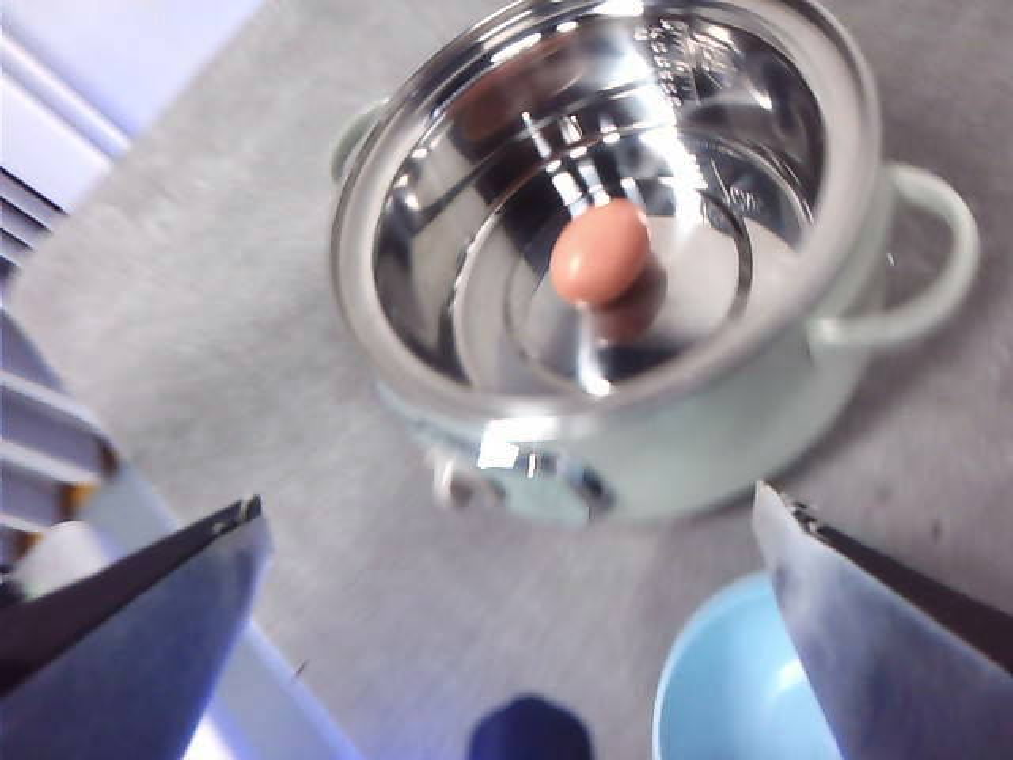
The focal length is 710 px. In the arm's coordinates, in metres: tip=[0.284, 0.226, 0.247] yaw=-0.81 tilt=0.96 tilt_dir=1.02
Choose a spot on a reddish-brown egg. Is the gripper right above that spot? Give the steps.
Reddish-brown egg: pixel (600, 254)
Where the gripper would land: (673, 670)
Gap right in the image: about -0.009 m
Gap up in the image: about 0.179 m
Image right, in the arm's axes = (cos(yaw), sin(yaw)) = (cos(-0.81), sin(-0.81)) = (0.689, -0.724)
Image up, in the arm's axes = (-sin(yaw), cos(yaw)) = (0.724, 0.689)
Move = gap right * image right + gap up * image up = -0.009 * (0.689, -0.724) + 0.179 * (0.724, 0.689) = (0.123, 0.130) m
Goal = tip + move = (0.284, 0.226) + (0.123, 0.130) = (0.407, 0.356) m
Length of the move = sqrt(0.123^2 + 0.130^2) = 0.179 m
Lined up (within 0.02 m)? 0.179 >= 0.02, so no
